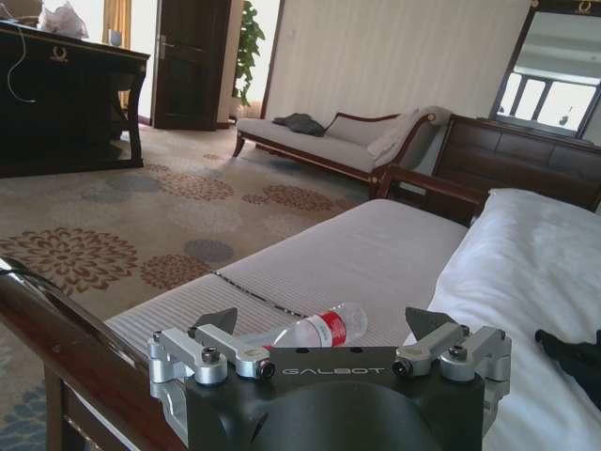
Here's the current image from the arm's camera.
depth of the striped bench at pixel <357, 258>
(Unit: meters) 1.00 m
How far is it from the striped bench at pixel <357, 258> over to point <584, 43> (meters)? 2.99 m
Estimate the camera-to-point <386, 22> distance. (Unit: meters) 3.43 m
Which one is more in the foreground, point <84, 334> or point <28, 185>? Point <84, 334>
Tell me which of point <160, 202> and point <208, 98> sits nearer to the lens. Point <160, 202>
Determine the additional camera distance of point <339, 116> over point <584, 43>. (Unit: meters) 1.03 m
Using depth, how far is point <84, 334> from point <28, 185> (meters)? 2.15 m
